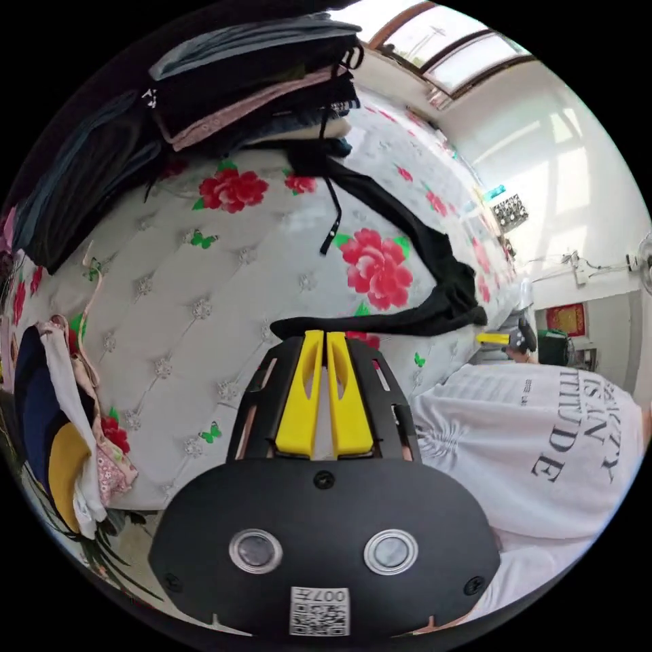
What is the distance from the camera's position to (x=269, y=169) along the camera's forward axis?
33.6 centimetres

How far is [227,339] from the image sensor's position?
0.916 feet

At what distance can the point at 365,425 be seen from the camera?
6.7 cm

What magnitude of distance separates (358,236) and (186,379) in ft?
1.440

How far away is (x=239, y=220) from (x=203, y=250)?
0.296 feet

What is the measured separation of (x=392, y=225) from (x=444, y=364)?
1.341 ft

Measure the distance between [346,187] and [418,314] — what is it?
0.372m

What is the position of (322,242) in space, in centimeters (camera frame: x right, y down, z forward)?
(-0.8, -17.8, 36.4)

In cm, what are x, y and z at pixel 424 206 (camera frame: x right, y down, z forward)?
(35.2, -44.5, 54.9)

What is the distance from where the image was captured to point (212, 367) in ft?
0.868

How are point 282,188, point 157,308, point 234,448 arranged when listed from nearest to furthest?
point 234,448 → point 157,308 → point 282,188

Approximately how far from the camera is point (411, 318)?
42.0cm

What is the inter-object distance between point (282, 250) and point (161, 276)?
22.4cm

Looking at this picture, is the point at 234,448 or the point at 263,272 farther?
the point at 263,272

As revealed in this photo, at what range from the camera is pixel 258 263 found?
1.020ft

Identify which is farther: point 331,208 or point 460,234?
point 460,234

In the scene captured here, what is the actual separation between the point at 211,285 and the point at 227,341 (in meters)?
0.098

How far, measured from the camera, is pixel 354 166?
44.0 cm

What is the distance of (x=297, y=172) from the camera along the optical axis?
1.189ft

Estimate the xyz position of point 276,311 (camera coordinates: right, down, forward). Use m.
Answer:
(-0.086, -0.032, 0.314)

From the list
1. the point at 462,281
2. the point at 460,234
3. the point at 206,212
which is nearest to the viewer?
the point at 206,212

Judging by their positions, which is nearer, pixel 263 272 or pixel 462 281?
pixel 263 272

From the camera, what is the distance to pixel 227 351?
0.277m
